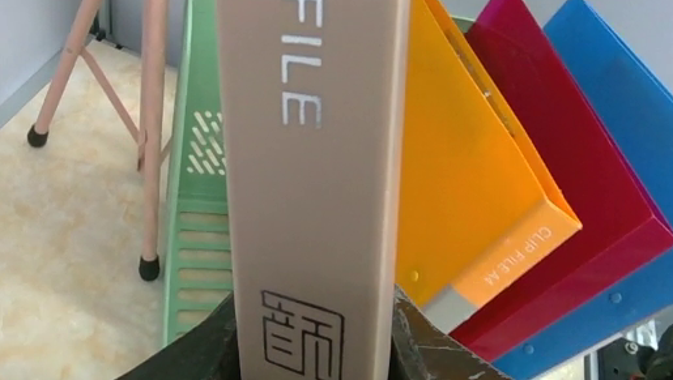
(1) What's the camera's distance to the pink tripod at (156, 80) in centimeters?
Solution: Around 46.1 cm.
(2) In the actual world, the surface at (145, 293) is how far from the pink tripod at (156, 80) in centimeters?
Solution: Around 20.8 cm.
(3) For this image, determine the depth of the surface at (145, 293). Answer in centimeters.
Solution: Around 53.9 cm.
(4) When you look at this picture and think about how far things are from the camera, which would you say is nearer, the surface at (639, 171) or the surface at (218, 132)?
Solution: The surface at (639, 171).
